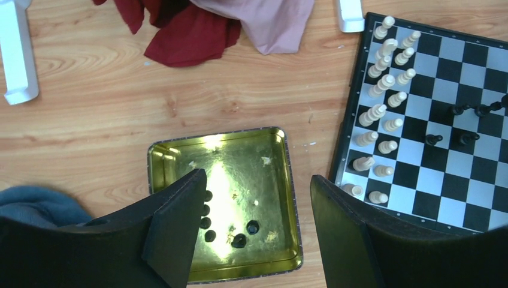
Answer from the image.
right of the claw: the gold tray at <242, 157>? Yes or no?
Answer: no
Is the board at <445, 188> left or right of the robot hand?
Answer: right
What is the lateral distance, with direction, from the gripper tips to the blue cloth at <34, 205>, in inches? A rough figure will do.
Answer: 11 in left
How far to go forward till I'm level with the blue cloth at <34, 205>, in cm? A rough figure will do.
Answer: 7 cm
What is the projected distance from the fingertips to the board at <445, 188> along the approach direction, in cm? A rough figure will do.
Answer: 9 cm
